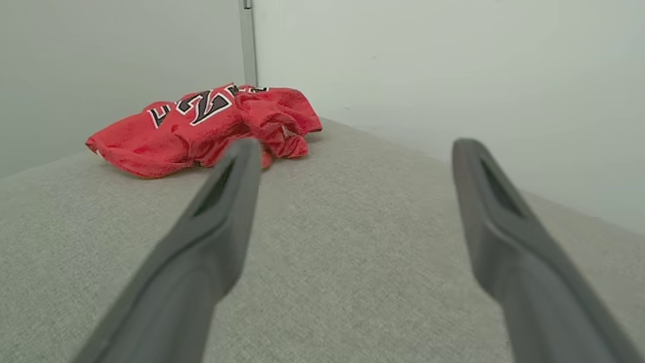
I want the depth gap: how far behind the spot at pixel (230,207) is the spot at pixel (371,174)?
40.2 cm.
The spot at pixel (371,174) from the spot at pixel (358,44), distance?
Approximately 37.4 cm.
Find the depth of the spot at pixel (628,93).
51.8 cm.
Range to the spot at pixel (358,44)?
Around 79.1 cm.
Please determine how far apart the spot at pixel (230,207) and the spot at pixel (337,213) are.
32.8 cm
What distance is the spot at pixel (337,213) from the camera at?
41.8 cm from the camera.
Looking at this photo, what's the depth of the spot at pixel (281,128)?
The camera is 49.9 cm from the spot at pixel (281,128).
